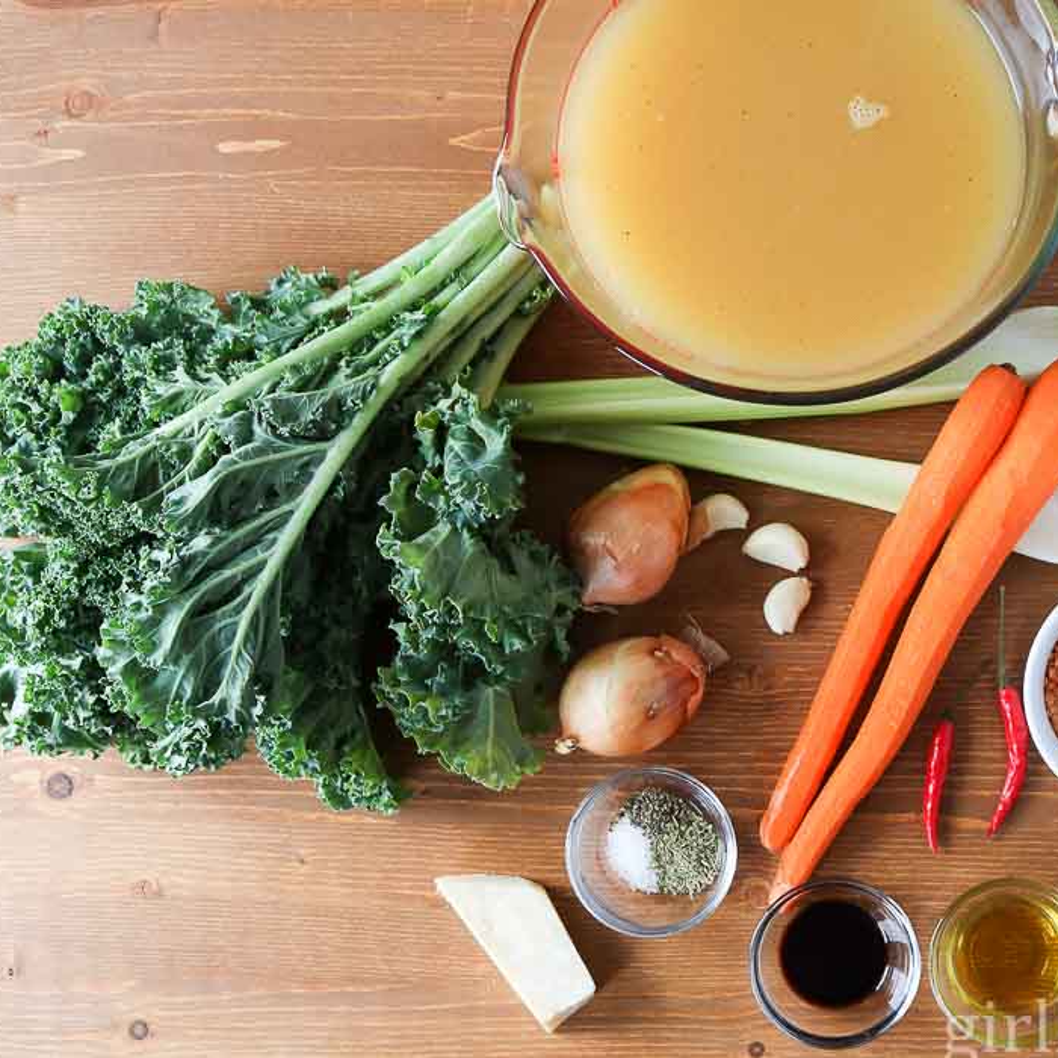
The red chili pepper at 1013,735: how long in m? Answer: Approximately 0.109 metres
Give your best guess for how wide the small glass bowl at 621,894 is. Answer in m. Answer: Approximately 0.075 metres
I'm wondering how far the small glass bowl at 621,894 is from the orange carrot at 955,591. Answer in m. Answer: Approximately 0.199 metres
